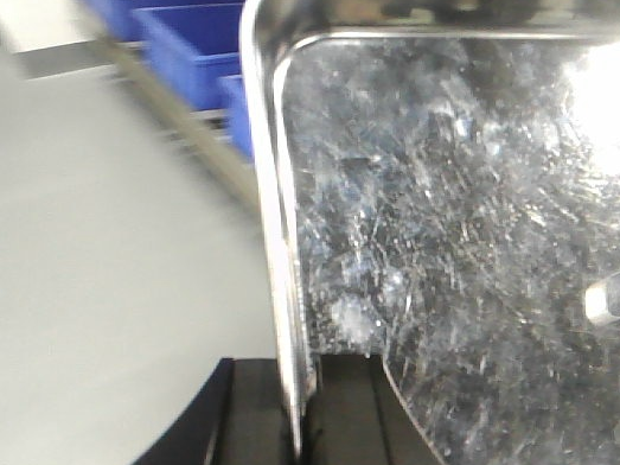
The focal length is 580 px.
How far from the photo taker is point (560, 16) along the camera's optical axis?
202mm

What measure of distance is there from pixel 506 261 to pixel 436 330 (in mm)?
32

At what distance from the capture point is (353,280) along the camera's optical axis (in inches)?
6.24

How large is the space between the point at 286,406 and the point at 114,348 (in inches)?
51.24

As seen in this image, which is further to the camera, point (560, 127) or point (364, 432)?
point (560, 127)

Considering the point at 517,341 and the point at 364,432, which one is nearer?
the point at 364,432

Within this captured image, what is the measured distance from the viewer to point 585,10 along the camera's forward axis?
20.2 cm

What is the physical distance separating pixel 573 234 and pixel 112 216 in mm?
1701

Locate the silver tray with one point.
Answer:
(470,263)

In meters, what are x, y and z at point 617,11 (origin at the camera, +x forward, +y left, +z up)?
(0.205, -0.105, 0.076)

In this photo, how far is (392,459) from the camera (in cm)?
8.3

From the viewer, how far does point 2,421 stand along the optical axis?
46.01 inches

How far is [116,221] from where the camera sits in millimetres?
1734

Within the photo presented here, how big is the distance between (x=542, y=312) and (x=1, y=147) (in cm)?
202.4

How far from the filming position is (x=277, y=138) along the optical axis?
0.550ft

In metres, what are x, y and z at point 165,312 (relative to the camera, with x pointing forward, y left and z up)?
(1.432, 0.356, -0.197)

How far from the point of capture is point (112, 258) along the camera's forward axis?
64.05 inches

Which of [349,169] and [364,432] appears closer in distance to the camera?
[364,432]
